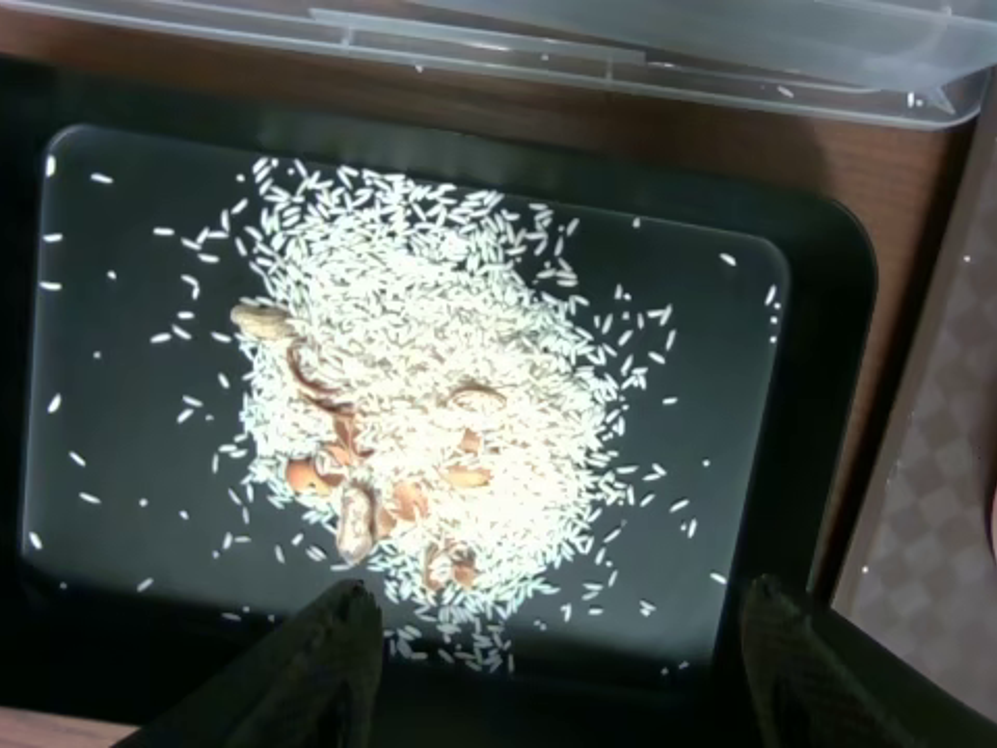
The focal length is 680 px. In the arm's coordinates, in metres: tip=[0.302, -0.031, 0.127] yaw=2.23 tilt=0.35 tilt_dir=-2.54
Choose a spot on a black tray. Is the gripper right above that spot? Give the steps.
Black tray: pixel (94, 661)
Spot straight below the gripper: (541, 436)
Gap right in the picture: about -0.146 m
Gap up in the picture: about -0.076 m
Picture right, in the arm's axes = (cos(yaw), sin(yaw)) = (cos(2.23), sin(2.23)) = (-0.612, 0.790)
Picture up, in the arm's axes = (-sin(yaw), cos(yaw)) = (-0.790, -0.612)
Move = gap right * picture right + gap up * picture up = -0.146 * (-0.612, 0.790) + (-0.076) * (-0.790, -0.612) = (0.149, -0.069) m
New position = tip + move = (0.302, -0.031) + (0.149, -0.069) = (0.451, -0.100) m
Length of the move = sqrt(0.149^2 + (-0.069)^2) = 0.164 m
Lined up (within 0.02 m)? 0.164 >= 0.02, so no
